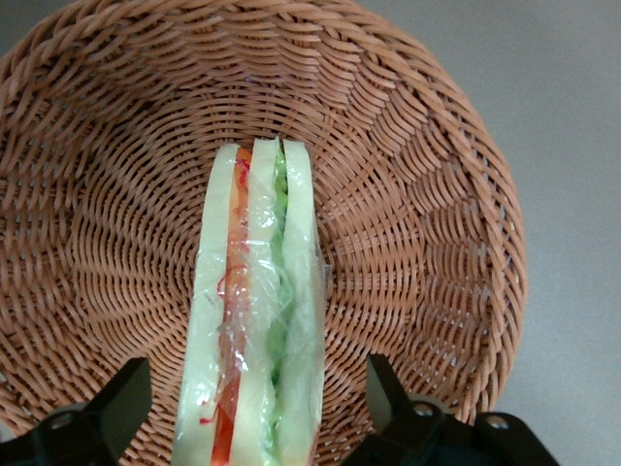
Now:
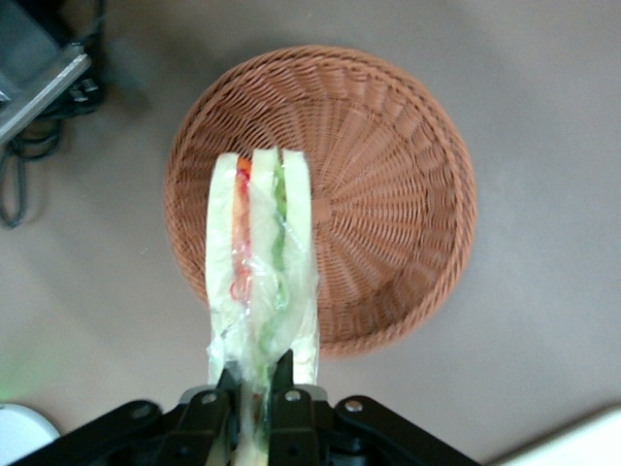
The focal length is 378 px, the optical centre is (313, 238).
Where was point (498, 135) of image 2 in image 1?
[533, 150]
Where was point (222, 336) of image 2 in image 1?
moved
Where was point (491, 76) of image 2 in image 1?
[523, 54]
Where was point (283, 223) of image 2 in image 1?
moved
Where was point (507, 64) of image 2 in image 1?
[549, 35]
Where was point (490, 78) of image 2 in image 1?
[521, 57]
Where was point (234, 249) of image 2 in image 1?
moved
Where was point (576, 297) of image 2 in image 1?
out of view
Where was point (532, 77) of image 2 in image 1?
[588, 56]
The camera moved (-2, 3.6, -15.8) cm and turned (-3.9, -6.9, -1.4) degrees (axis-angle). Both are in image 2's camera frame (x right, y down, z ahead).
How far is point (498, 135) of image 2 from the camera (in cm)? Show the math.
Same point in image 1: (533, 150)
Lens distortion: small
Corrected for the turn = (533, 150) rotated by (3.9, 6.9, 1.4) degrees = (607, 120)
Disparity in x = 607 - 498 = 109 px
Pixels from centre = 607 - 313 = 294 px
Depth = (focal length * move right - pixels from centre * move ahead) / disparity = (378 * (-2) - 294 * (-15.8)) / 109 = (-756 - (-4645.2)) / 109 = 3889.2 / 109 = 35.7 cm
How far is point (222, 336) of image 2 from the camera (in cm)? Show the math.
Same point in image 1: it moved, so can't triangulate
Estimated depth ~ 14.1 cm
